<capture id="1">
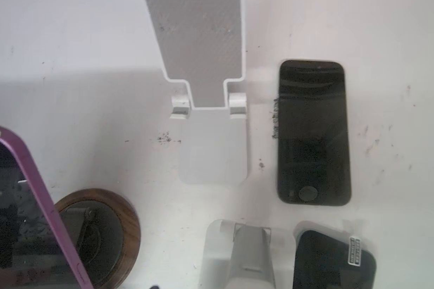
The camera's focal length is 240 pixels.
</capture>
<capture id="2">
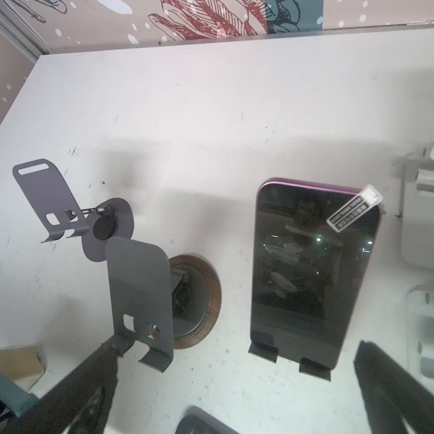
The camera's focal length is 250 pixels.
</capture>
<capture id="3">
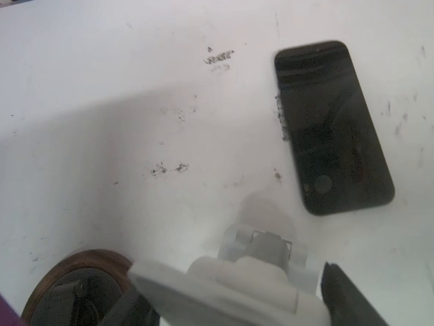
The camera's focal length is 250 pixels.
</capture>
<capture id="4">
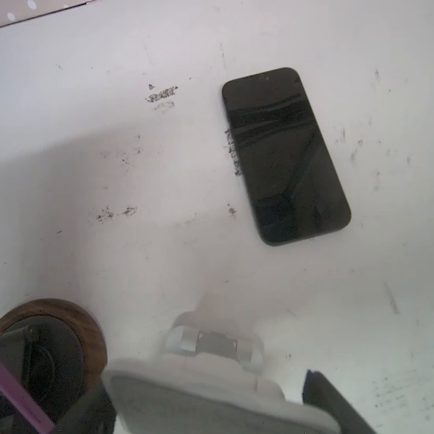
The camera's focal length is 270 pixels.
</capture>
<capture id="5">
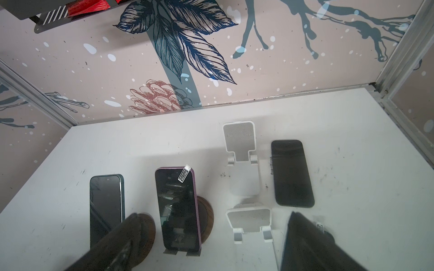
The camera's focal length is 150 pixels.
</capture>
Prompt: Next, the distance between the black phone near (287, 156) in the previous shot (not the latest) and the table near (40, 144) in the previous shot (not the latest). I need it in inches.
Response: 8.7 in or so.

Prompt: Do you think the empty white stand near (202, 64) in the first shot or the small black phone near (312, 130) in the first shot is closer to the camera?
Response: Should be the empty white stand.

